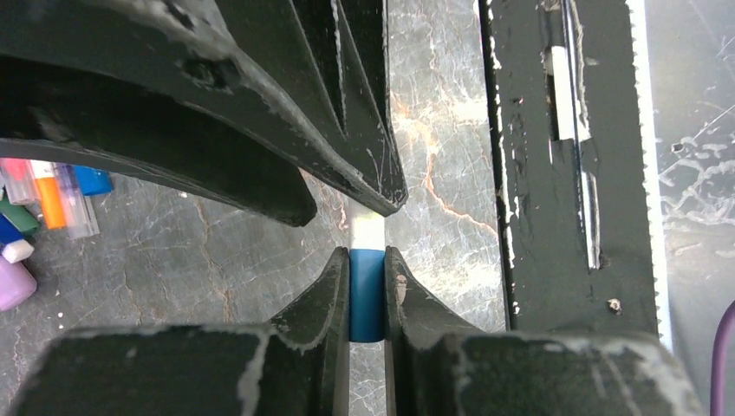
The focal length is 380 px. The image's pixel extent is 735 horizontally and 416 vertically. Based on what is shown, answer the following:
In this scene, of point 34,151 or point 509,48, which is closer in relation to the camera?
point 34,151

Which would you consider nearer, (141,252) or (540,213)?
(141,252)

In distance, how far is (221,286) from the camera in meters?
0.243

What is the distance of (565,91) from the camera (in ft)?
0.911

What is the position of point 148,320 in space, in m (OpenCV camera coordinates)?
(-0.143, 0.071, 0.237)

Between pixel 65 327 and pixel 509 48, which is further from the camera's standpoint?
pixel 509 48

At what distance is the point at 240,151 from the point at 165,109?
0.082ft

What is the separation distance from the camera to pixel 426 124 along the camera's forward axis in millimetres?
264

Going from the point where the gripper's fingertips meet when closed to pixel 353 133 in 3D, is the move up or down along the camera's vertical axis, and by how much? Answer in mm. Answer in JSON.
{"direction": "up", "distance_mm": 39}

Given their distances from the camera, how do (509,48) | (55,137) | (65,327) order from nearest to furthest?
(55,137)
(65,327)
(509,48)

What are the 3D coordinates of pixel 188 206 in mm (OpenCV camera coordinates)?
(-119, -2, 241)

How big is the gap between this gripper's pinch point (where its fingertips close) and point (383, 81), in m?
0.069

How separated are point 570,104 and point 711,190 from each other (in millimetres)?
135

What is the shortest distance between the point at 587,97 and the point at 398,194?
0.761 ft

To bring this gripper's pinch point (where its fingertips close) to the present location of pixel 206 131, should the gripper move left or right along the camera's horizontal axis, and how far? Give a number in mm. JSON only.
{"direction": "left", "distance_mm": 46}

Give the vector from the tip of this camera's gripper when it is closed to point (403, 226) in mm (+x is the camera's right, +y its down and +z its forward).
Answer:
(23, -6, 111)

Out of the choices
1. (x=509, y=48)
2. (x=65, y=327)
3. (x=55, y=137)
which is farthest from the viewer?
(x=509, y=48)

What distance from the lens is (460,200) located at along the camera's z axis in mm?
267

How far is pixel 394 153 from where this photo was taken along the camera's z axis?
0.398 feet

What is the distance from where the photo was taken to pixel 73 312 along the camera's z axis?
0.757 feet

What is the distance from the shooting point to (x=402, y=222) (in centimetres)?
26.0

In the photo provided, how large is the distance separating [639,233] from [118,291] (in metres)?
0.368

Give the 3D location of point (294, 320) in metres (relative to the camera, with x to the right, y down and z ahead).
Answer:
(-0.017, 0.024, 0.080)

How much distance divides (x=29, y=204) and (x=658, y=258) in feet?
1.427

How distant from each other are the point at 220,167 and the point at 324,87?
44mm

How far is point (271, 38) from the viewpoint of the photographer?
0.240ft

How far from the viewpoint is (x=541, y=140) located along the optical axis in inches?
10.86
